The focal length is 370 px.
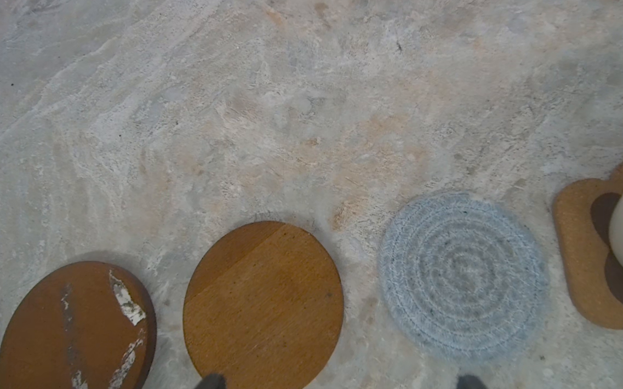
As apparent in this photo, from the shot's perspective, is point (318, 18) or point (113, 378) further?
point (318, 18)

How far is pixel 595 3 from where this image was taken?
0.276m

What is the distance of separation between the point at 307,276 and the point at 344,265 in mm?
28

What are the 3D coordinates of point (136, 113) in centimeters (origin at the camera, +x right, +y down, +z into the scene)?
(-14.8, -6.6, 32.9)

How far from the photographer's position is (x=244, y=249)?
26.3 cm

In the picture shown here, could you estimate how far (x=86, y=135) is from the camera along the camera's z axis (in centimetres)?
33.3

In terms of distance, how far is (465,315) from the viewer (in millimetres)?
228

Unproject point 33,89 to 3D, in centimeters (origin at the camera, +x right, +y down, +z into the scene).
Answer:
(-25.4, -9.1, 35.9)

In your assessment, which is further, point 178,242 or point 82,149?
point 82,149

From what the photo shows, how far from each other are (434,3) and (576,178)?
0.175m

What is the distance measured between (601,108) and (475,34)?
0.353 ft

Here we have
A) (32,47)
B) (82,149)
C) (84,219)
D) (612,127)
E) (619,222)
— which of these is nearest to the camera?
(619,222)

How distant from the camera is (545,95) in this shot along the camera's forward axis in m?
0.264

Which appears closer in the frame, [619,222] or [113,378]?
[619,222]

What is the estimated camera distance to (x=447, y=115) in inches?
10.80

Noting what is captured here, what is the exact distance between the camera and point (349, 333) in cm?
24.5

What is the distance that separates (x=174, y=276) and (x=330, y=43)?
214mm

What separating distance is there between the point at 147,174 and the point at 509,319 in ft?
0.932

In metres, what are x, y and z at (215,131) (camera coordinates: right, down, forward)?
(-0.077, -0.049, 0.310)

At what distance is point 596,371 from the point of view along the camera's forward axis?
0.693ft

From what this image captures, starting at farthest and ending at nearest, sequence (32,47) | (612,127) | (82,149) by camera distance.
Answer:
(32,47)
(82,149)
(612,127)

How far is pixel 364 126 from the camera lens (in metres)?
0.285

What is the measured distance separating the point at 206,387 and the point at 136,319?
200mm
